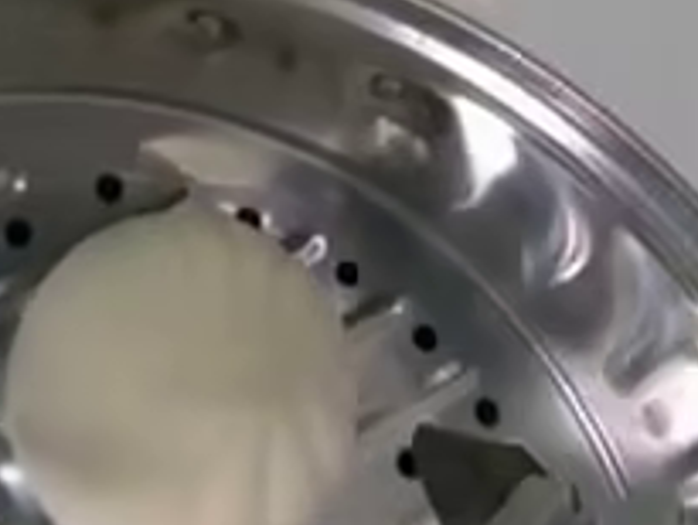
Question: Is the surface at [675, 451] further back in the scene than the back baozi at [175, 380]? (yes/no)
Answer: Yes

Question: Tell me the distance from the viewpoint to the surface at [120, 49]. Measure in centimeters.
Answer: 23.7 centimeters

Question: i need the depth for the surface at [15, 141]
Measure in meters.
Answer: 0.251 meters

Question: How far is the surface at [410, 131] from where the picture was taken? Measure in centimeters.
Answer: 24.8 centimeters

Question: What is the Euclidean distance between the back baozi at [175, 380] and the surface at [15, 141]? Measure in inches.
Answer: 2.9 inches

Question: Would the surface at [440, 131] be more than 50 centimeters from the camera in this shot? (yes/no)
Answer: No

